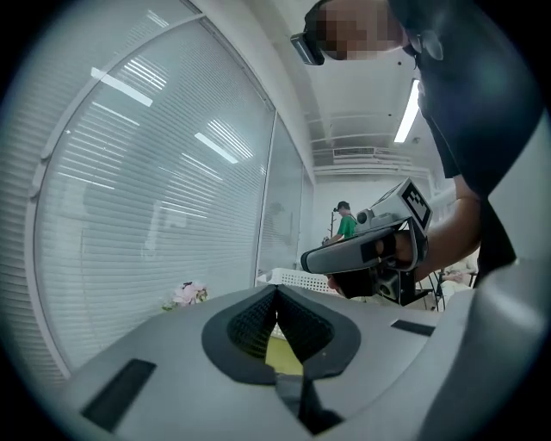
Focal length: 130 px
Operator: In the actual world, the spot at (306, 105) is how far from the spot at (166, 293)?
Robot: Straight line: 3.09 m.
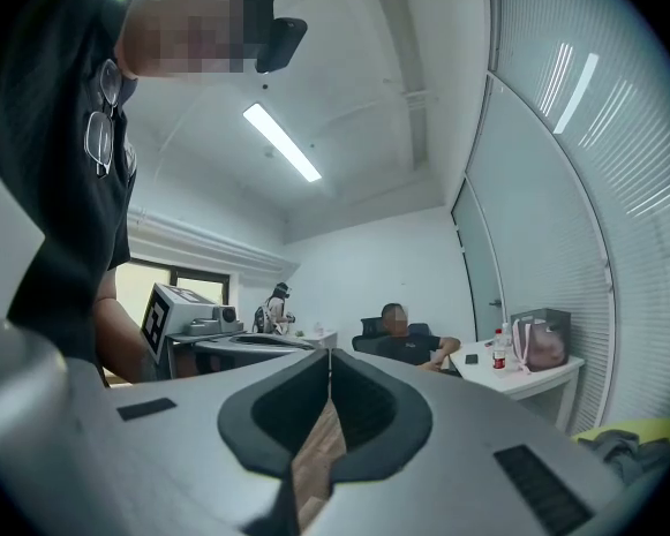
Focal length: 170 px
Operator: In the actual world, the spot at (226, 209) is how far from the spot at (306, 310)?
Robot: Straight line: 2.17 m.
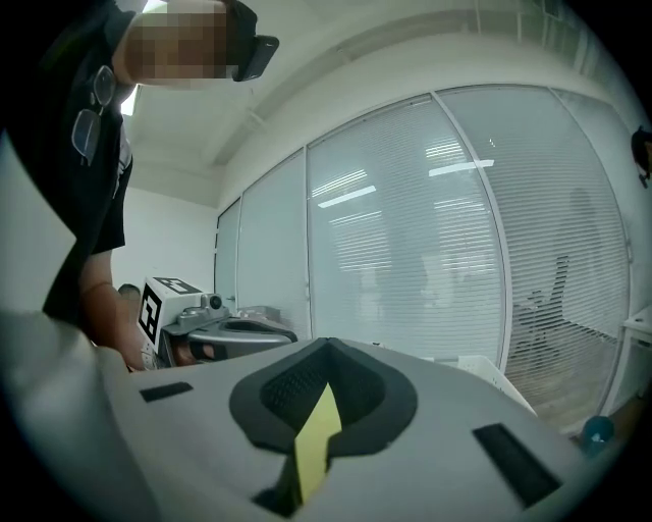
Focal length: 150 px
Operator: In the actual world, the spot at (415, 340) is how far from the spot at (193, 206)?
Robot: Straight line: 3.14 m.
